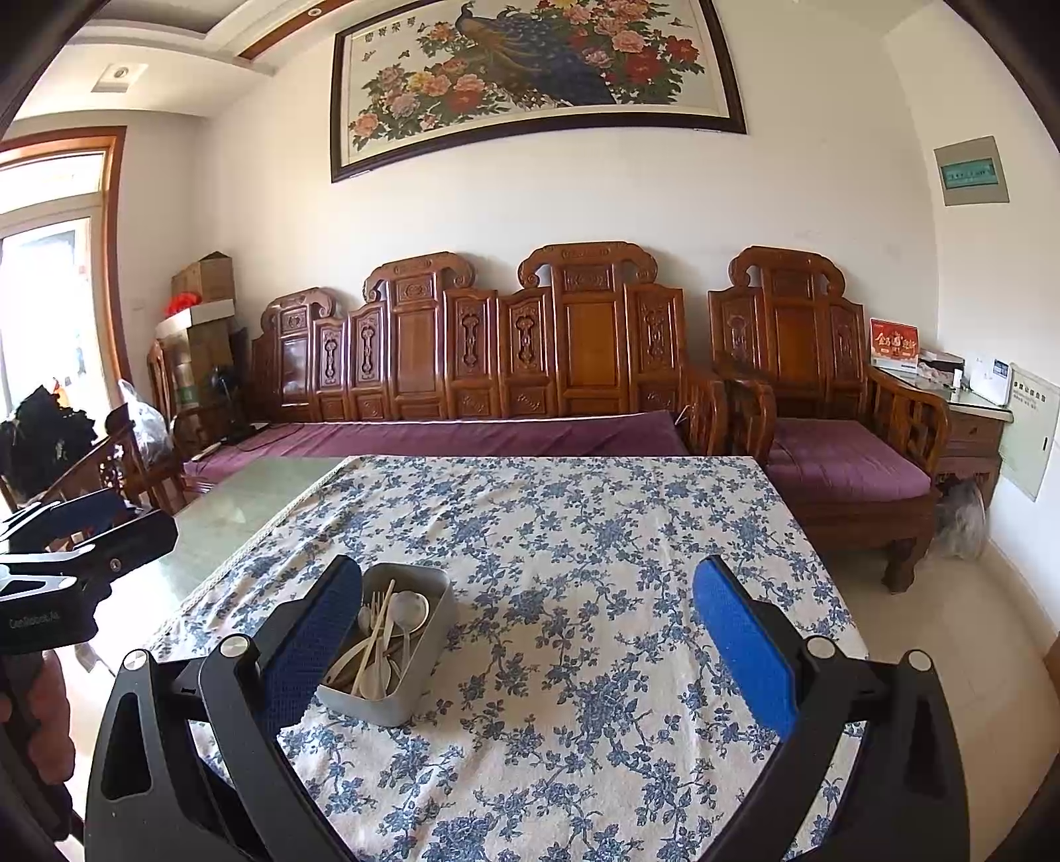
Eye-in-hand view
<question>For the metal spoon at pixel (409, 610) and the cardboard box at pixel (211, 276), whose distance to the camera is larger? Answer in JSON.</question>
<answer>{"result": "cardboard box"}</answer>
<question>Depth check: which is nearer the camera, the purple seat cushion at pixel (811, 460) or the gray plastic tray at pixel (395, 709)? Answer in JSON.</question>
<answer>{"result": "gray plastic tray"}</answer>
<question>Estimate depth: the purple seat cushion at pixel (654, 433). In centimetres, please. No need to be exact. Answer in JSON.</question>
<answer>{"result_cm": 126}</answer>
